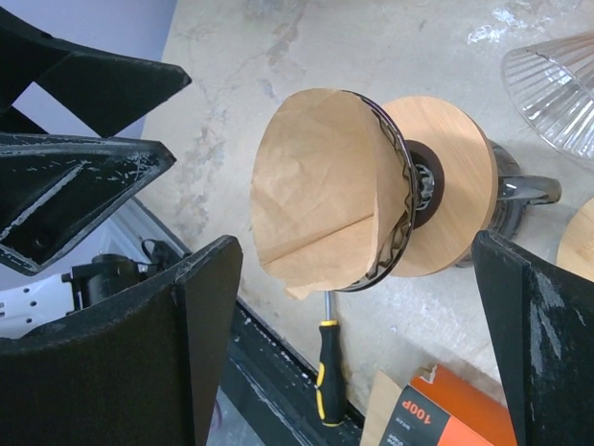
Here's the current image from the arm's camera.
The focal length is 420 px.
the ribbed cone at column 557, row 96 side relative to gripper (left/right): right
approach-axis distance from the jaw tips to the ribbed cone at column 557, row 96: 206 mm
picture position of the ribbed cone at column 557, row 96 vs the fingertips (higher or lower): higher
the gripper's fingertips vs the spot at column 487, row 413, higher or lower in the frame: higher
